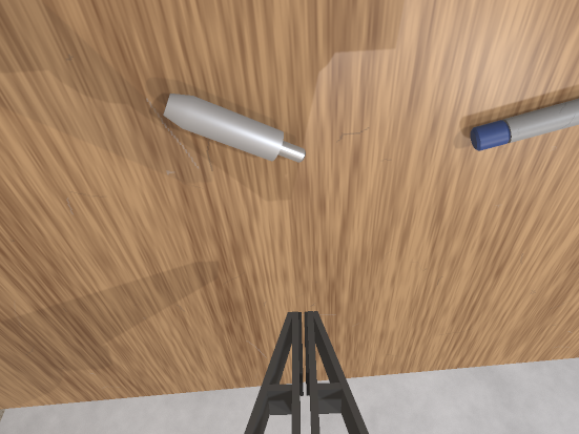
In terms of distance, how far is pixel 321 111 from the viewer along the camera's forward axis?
0.146 meters

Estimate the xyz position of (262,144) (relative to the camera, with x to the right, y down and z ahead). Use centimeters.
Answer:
(-0.9, -2.5, 14.1)

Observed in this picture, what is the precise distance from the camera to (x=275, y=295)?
0.229m

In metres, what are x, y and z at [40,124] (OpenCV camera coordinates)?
(-0.087, -0.032, 0.144)

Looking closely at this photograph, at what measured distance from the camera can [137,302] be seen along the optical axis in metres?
0.226

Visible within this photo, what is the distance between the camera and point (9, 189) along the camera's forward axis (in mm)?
165

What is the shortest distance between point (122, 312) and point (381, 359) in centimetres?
18.0

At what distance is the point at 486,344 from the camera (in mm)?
287

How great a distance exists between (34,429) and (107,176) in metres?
0.583

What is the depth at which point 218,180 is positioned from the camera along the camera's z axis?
16.6 cm

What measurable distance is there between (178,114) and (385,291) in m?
0.154

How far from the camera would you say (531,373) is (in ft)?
1.883

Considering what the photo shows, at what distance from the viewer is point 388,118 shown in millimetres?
149

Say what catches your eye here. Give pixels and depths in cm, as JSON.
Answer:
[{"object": "plug", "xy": [229, 128], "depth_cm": 13.7}]
